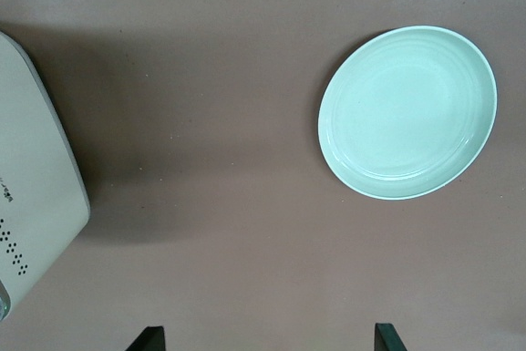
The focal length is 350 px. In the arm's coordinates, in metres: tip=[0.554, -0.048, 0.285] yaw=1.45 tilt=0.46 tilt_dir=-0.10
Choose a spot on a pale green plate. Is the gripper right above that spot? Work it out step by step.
Pale green plate: at (407, 108)
Where the gripper would land: (282, 123)
Error right in the image ≈ 0.144 m
Error up in the image ≈ 0.016 m
Image right, in the arm's axes = (cos(yaw), sin(yaw)) = (cos(1.45), sin(1.45)) = (0.121, 0.993)
Image up, in the arm's axes = (-sin(yaw), cos(yaw)) = (-0.993, 0.121)
Move = error right × image right + error up × image up = 0.144 × (0.121, 0.993) + 0.016 × (-0.993, 0.121) = (0.002, 0.145) m
Goal = tip + move = (0.554, -0.048) + (0.002, 0.145) = (0.556, 0.097) m
Length of the move = √(0.002² + 0.145²) = 0.145 m
Lined up (within 0.02 m)? 0.145 ≥ 0.02, so no
